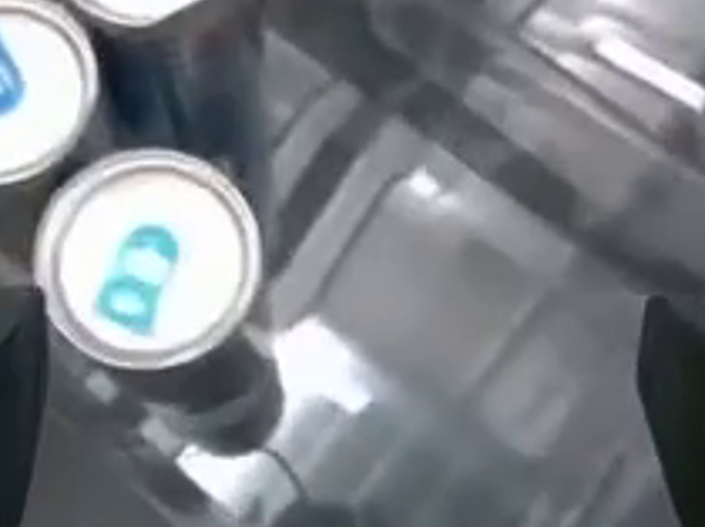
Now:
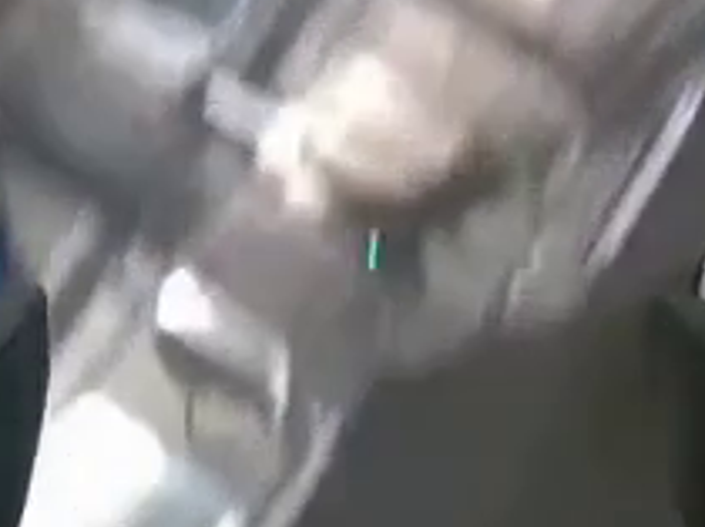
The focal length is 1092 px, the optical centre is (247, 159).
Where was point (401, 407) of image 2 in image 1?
out of view
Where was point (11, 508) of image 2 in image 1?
on the gripper
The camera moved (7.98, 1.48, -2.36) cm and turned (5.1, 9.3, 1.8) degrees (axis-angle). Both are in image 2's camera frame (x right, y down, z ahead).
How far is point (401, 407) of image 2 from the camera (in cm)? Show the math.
Same point in image 1: out of view, so can't triangulate
Estimated depth: about 41.4 cm
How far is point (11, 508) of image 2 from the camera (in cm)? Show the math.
Same point in image 1: it moves with the camera, so can't triangulate
Estimated depth: about 9.5 cm
